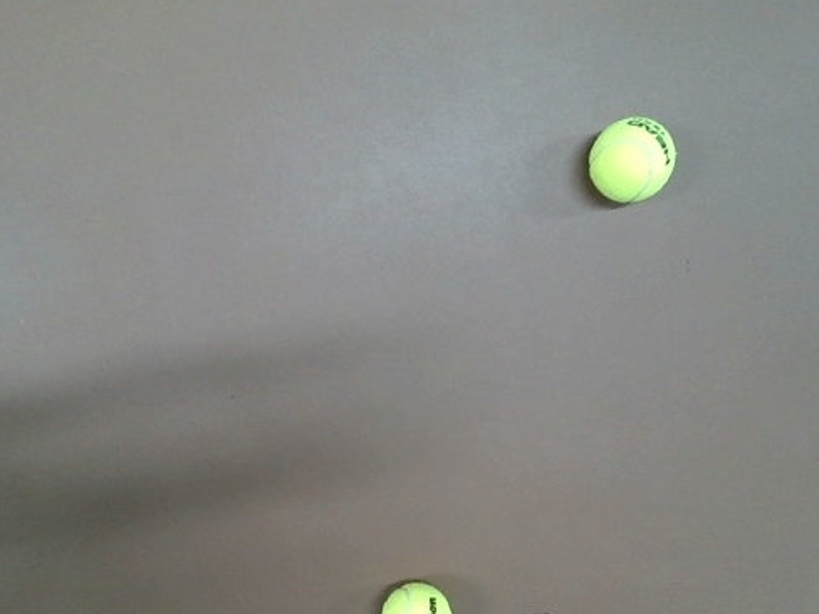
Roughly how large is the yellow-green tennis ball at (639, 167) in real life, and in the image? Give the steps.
True span ≈ 6.5 cm
Edge pixels: (603, 131), (660, 188)
Apparent span = √((660 - 603)² + (188 - 131)²) = 81 px
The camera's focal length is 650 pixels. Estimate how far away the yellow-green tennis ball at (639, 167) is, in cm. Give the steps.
Distance = focal length × true span / apparent span = 650 × 6.5 / 81 = 52.2 cm
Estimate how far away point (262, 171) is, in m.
0.557
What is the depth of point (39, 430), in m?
0.602
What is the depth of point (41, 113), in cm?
54.1
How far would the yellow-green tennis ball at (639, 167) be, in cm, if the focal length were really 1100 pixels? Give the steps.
Distance = focal length × true span / apparent span = 1100 × 6.5 / 81 = 88.3 cm
